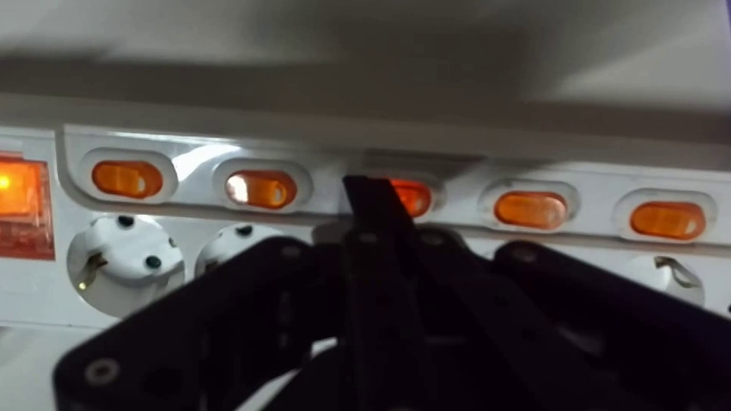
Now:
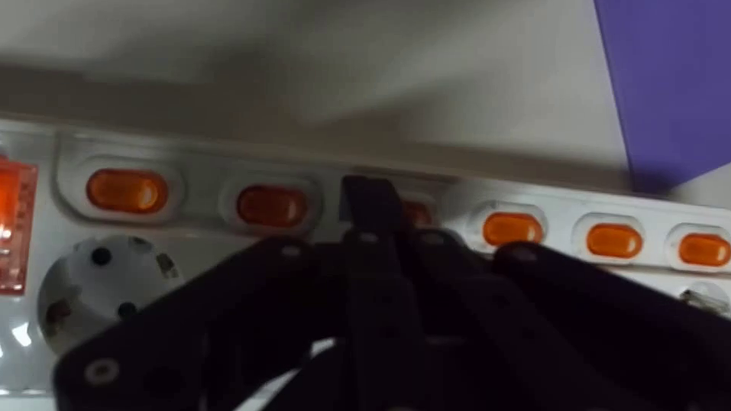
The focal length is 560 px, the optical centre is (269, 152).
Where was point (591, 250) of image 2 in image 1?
[636, 230]
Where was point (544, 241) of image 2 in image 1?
[570, 222]
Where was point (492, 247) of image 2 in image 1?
[503, 232]
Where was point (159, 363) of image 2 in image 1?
on the gripper
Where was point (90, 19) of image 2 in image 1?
[98, 1]
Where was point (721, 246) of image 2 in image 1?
out of view
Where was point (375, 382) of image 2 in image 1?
on the gripper
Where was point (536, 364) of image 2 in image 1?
on the gripper
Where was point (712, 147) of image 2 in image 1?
out of view
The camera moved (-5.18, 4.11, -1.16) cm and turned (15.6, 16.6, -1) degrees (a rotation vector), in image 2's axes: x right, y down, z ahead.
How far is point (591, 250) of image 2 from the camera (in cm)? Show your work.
Same point in image 1: (636, 230)
Lens distortion: small
Corrected for the turn = (636, 230) rotated by (-15.6, -16.6, 1) degrees = (451, 379)
Disparity in x = 451 - 591 = -140 px
Pixels from centre = 451 - 269 = 182 px
Depth = (focal length · move right - pixels from centre · move ahead) / disparity = (560 · (-5.18) - 182 · (-1.16)) / (-140) = (-2900.8 - (-211.12)) / (-140) = -2689.68 / (-140) = 19.2 cm
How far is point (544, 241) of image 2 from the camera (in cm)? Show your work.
Same point in image 1: (570, 222)
Lens distortion: small
Corrected for the turn = (570, 222) rotated by (-15.6, -16.6, 1) degrees = (395, 375)
Disparity in x = 395 - 544 = -149 px
Pixels from centre = 395 - 269 = 126 px
Depth = (focal length · move right - pixels from centre · move ahead) / disparity = (560 · (-5.18) - 126 · (-1.16)) / (-149) = (-2900.8 - (-146.16)) / (-149) = -2754.64 / (-149) = 18.5 cm
